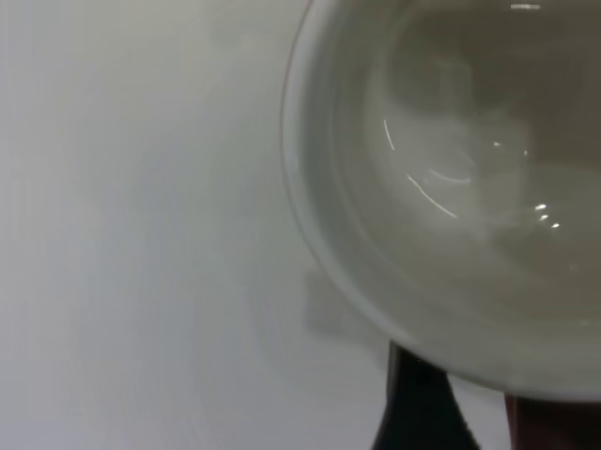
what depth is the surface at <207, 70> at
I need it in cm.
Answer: I'd say 16.5 centimetres.
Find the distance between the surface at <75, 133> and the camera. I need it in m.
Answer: About 0.180 metres from the camera.
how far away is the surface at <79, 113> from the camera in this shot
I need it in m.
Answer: Close to 0.178 metres.
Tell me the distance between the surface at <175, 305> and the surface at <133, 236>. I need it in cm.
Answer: About 2.5 centimetres, straight-line.
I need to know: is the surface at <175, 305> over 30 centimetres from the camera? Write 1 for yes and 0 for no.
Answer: 0
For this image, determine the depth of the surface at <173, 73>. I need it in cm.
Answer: It's 16.8 centimetres away.
